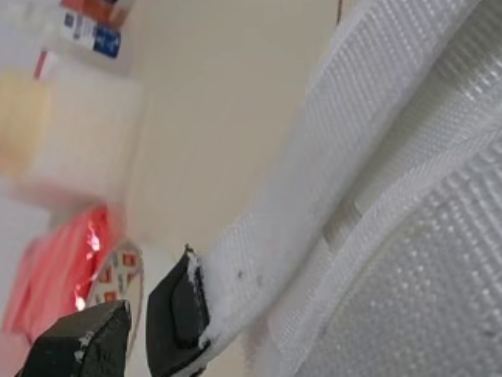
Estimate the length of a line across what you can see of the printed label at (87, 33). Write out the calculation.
Actual span: about 3.9 cm
Opposite edges: (62, 23), (120, 46)
Span in the image = sqrt((120 - 62)^2 + (46 - 23)^2) = 62 px
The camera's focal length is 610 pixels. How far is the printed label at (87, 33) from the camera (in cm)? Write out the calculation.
Depth = focal length * actual span / span in the image = 610 * 3.9 / 62 = 38.4 cm
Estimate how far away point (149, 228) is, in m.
0.306
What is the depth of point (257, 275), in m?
0.099
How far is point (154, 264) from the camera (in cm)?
29.0
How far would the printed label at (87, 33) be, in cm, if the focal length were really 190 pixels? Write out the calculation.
Depth = focal length * actual span / span in the image = 190 * 3.9 / 62 = 12.0 cm
